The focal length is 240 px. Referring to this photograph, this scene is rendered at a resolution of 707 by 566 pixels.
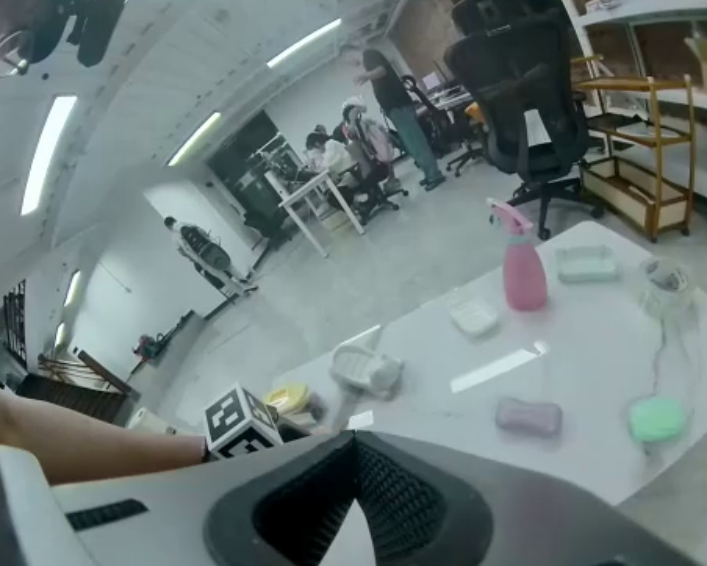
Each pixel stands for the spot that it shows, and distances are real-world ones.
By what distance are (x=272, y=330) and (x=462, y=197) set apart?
2.042 meters

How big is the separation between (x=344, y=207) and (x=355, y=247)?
1.453 feet

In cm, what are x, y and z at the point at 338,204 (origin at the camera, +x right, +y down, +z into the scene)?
(-16.4, -88.0, 259.9)

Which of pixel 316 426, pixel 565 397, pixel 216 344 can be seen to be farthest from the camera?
pixel 216 344

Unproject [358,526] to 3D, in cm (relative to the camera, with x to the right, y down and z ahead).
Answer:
(0.7, 37.1, 24.9)

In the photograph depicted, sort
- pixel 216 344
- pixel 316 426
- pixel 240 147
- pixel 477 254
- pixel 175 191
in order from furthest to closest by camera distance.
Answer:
pixel 240 147, pixel 175 191, pixel 216 344, pixel 477 254, pixel 316 426

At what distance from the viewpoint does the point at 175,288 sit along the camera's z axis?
143.43 inches

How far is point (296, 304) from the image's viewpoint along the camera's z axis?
2174 mm

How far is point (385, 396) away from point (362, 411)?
59 mm

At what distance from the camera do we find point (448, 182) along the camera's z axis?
94.68 inches

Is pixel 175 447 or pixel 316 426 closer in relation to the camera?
pixel 175 447

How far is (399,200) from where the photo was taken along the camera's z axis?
275.3cm

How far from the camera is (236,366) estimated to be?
1.929 meters

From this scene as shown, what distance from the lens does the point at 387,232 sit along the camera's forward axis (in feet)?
7.303

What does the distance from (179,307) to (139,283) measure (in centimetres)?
85.8

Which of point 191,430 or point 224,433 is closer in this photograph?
point 224,433

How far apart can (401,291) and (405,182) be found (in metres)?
2.445

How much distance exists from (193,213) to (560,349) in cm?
490.9

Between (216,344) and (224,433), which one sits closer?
(224,433)

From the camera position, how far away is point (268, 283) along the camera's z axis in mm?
3279

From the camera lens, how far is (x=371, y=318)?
1.365 metres

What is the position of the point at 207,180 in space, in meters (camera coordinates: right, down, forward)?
(-3.085, -2.261, 4.490)

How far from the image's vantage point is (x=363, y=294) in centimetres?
161.7
